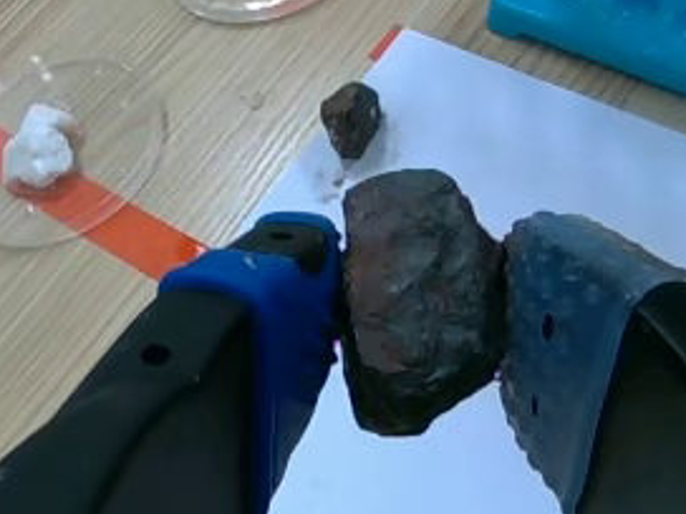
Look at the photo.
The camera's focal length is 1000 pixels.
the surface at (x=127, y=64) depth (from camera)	15.9 inches.
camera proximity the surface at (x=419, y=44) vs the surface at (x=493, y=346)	The surface at (x=493, y=346).
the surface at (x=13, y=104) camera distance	15.9 inches.
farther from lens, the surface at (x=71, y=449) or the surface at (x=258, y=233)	The surface at (x=258, y=233).
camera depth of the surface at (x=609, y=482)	4.6 inches.
